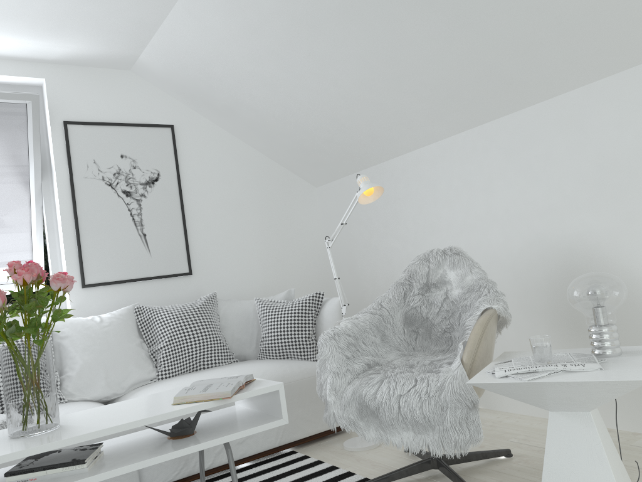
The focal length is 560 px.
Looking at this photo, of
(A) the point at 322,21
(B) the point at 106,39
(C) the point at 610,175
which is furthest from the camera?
(B) the point at 106,39

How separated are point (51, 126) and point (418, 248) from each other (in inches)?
97.1

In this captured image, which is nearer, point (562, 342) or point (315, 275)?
point (562, 342)

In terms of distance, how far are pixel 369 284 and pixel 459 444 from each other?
2.12 meters

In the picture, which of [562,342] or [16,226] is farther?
[16,226]

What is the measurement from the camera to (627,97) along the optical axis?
246 centimetres

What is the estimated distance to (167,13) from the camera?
3.13 meters

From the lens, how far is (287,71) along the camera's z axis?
327 cm

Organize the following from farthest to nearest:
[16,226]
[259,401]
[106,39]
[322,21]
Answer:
[16,226], [106,39], [322,21], [259,401]

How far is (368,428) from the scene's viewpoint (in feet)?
7.14

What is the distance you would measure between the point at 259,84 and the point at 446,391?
2.28 m

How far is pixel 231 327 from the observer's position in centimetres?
348

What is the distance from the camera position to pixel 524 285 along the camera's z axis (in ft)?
9.80

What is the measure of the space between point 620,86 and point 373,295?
2135 mm

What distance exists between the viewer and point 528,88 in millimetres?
2751

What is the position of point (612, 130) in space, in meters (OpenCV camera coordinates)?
(1.32, -0.50, 2.53)

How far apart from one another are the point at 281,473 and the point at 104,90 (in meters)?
2.69

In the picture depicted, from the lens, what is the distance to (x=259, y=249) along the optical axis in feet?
13.8

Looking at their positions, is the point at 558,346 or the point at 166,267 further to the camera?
the point at 166,267

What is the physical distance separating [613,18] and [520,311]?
4.92 ft

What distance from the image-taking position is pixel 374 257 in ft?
13.2

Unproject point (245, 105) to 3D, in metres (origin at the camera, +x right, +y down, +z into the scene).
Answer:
(-0.51, -0.92, 3.76)

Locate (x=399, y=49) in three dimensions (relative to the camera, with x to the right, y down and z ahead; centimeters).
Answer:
(40, -96, 280)
